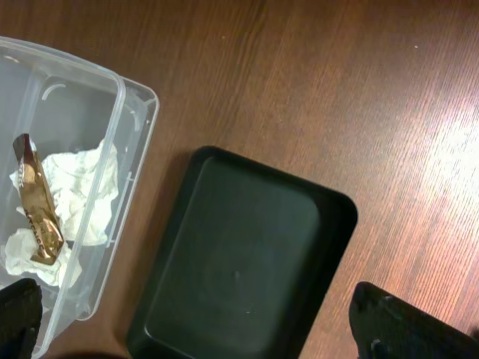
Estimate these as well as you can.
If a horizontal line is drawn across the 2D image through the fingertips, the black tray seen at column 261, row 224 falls above it.
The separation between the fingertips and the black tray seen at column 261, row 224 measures 30.1 centimeters.
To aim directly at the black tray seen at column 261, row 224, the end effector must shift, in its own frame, down.
